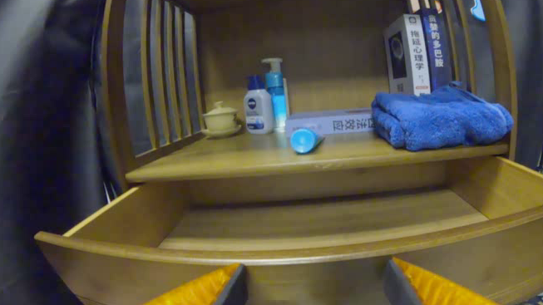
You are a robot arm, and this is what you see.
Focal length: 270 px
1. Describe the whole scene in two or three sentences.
A wooden cabinet with slatted sides holds a lidded cup, a couple of bottles, some books, a light blue tube-like item and a blue towel on its shelf. Below the shelf, an empty drawer is pulled out. Two orange gripper fingers are visible at the bottom edge of the photo.
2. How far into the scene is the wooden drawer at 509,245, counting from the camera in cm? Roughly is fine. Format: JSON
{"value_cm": 12}
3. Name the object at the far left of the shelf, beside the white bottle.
A lidded cup on a saucer
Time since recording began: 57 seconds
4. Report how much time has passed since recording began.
57 seconds
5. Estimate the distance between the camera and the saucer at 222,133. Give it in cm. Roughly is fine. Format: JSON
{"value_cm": 58}
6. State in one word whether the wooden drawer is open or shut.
Open
